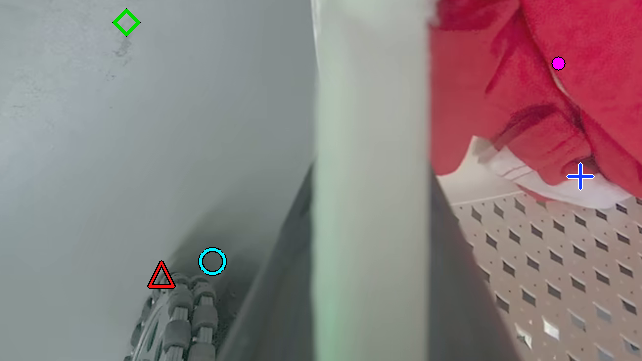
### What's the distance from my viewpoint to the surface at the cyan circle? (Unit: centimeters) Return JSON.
{"result_cm": 27.6}

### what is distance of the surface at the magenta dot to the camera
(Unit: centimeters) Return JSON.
{"result_cm": 19.1}

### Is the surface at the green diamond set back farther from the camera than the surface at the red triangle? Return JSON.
{"result": false}

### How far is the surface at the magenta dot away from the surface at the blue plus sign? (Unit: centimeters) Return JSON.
{"result_cm": 6.8}

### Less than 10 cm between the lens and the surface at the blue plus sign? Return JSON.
{"result": false}

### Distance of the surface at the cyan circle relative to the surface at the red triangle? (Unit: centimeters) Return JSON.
{"result_cm": 2.7}

